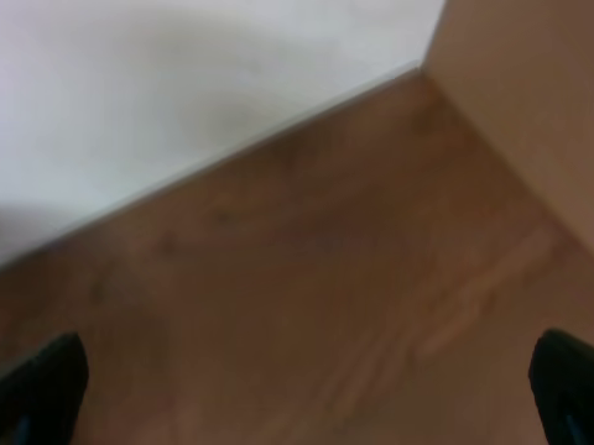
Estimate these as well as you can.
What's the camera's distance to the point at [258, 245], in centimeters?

50 centimeters.

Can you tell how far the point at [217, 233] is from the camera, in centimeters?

51 centimeters.

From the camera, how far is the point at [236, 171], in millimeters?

547 millimeters.

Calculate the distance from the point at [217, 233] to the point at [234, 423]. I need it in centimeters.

22 centimeters.

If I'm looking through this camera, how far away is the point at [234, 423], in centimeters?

42 centimeters.

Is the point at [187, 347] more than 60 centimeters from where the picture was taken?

No.

